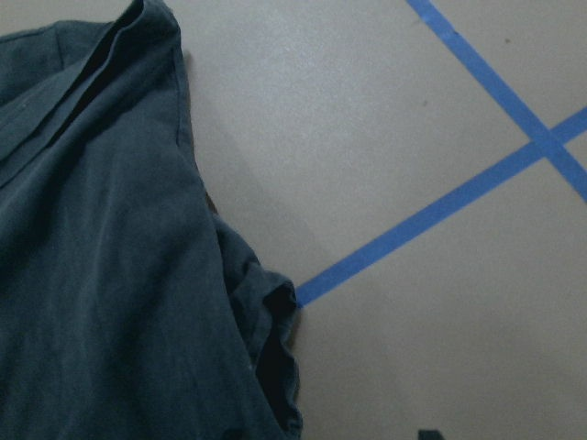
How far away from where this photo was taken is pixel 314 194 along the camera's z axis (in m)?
0.221

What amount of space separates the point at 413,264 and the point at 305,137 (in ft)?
0.288

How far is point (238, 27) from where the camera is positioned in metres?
0.258

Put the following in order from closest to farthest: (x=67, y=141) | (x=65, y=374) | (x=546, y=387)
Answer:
(x=546, y=387) < (x=65, y=374) < (x=67, y=141)

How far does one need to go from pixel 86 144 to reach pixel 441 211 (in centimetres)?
18.8

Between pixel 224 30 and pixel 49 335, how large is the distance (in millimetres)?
197

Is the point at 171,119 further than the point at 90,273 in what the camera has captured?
Yes

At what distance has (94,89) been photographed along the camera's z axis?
234 millimetres

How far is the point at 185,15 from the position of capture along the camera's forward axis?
0.269 meters

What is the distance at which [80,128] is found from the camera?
227 mm

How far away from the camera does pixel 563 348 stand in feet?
0.597

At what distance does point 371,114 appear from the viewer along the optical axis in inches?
8.92

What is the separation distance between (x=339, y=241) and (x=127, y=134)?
0.409ft

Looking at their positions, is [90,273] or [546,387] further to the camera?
[90,273]

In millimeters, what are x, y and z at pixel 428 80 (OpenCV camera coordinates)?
(71, -74, 226)

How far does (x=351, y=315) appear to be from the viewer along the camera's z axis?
0.202 m

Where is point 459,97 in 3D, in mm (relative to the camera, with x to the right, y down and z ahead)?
(85, -63, 220)

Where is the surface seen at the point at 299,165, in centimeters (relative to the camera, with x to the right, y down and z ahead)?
(0.3, -2.9, 22.7)

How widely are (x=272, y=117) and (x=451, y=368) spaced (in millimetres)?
156

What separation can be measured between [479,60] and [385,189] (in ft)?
0.280

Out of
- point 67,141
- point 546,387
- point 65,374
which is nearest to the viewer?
point 546,387

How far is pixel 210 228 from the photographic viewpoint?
194 mm

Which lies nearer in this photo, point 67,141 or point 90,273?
point 90,273
